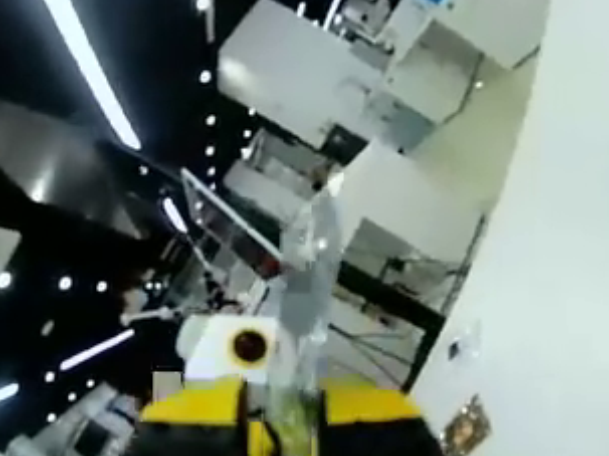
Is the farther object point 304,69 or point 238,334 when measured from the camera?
point 304,69

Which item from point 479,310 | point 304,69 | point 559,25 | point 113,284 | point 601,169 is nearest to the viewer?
point 601,169

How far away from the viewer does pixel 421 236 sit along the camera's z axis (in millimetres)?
2029

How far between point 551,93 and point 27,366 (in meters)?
5.787

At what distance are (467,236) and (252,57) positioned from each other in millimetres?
3412

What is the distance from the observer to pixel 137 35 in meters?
3.130

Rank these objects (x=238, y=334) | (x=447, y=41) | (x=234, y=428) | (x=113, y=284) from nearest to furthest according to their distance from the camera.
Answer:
(x=234, y=428) < (x=238, y=334) < (x=447, y=41) < (x=113, y=284)

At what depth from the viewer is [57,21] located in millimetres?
1786

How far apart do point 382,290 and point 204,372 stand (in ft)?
2.101

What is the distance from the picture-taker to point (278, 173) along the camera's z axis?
5.214m

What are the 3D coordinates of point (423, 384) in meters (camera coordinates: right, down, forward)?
(0.154, 0.204, 0.505)

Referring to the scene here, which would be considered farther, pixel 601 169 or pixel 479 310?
pixel 479 310

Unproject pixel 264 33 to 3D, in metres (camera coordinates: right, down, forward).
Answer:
(-0.453, -2.260, 4.509)

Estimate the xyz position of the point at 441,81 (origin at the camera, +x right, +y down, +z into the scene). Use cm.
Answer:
(123.2, -128.3, 345.2)

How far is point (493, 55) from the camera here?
261.0 cm

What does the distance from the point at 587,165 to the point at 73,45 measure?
257.7 cm

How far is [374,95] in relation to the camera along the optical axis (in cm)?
393.7

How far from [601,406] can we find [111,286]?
543.1cm

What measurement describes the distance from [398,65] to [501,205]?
10.557ft

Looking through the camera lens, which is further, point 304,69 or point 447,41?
point 304,69

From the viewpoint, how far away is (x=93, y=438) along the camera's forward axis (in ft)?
15.285

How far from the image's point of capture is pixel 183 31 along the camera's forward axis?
3761 millimetres

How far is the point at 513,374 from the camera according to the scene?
0.360 m
